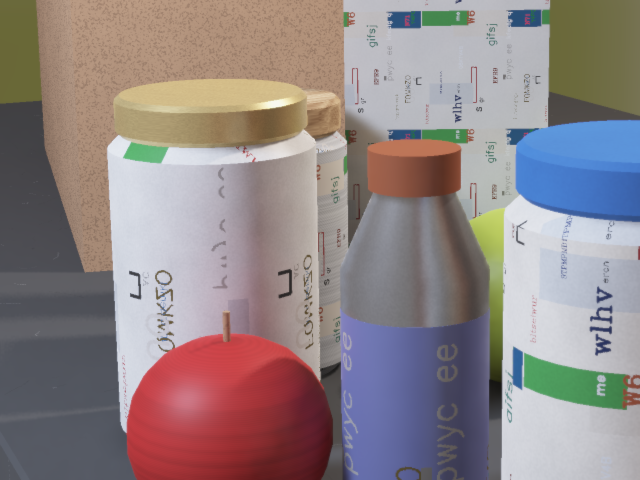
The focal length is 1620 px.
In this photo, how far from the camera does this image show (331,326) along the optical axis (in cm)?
69.7

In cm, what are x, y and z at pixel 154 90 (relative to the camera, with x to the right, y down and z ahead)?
(-6.3, -5.7, 61.6)

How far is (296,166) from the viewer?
59.4 centimetres

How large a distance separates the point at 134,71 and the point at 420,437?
400 mm

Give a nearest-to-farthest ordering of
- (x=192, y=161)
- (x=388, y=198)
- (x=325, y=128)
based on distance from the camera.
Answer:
(x=388, y=198) → (x=192, y=161) → (x=325, y=128)

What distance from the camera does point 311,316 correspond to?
616 millimetres

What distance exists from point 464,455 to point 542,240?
129 mm

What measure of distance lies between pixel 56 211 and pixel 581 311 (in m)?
0.662

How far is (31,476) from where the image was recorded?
600mm

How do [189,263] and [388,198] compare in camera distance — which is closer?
[388,198]

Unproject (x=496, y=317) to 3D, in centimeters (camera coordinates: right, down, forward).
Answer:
(7.1, 3.1, 65.4)

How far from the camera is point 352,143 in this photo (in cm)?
72.3

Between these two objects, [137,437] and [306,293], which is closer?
[137,437]

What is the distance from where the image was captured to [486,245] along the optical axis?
663 mm

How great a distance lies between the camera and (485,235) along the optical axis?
667 mm

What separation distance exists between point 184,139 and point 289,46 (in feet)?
1.017

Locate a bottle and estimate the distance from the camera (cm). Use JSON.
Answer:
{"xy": [415, 324], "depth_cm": 50.8}

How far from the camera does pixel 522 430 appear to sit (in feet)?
1.428
